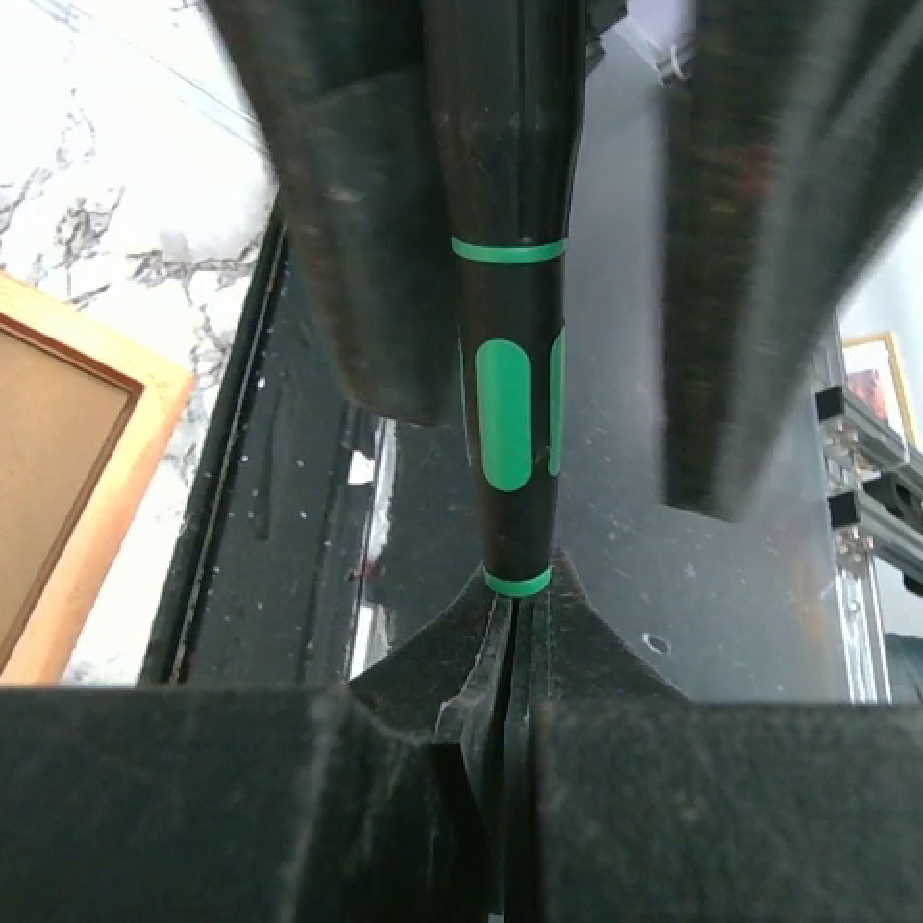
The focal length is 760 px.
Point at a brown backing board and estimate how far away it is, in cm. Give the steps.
Pixel: (60, 412)
Edges: (66, 306), (66, 660)
Apparent size = 660 − 306 = 354 px
Actual size ≈ 11.4 cm
Distance = focal length × actual size ÷ apparent size = 760 × 11.4 ÷ 354 = 24.5 cm
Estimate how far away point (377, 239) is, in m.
0.084
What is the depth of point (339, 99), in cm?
7.6
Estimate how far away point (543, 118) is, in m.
0.074
